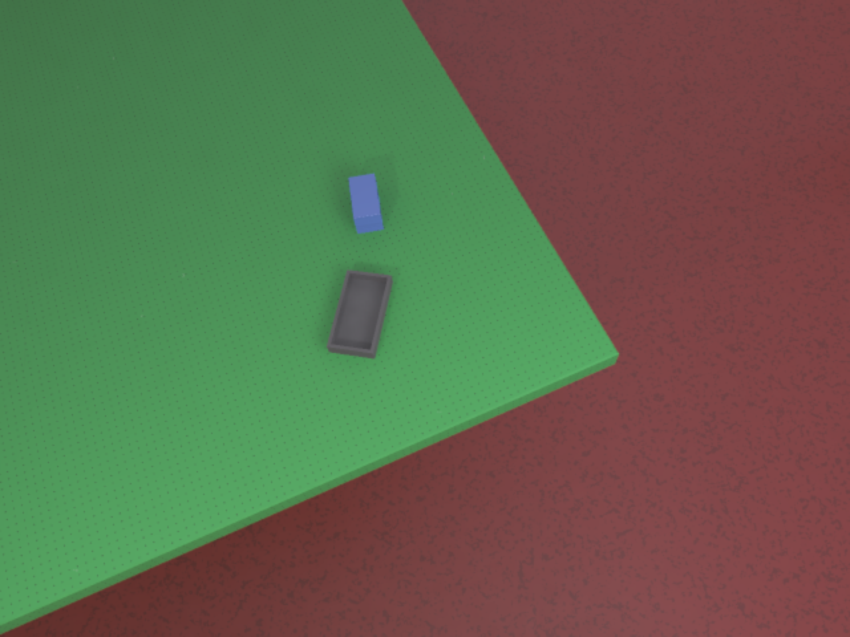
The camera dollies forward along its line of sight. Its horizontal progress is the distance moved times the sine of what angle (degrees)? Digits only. 27
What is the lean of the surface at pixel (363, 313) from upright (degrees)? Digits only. 90
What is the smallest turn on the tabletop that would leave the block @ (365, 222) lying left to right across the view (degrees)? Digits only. 82
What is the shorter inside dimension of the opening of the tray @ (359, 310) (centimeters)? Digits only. 4.3
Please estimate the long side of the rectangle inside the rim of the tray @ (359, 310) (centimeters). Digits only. 8.8
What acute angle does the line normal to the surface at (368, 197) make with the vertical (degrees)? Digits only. 0
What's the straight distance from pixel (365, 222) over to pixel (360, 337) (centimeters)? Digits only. 13.8
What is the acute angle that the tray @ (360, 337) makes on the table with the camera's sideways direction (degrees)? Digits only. 79
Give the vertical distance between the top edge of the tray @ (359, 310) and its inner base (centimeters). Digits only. 1.1
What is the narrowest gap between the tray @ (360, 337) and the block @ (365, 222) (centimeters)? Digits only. 5.7
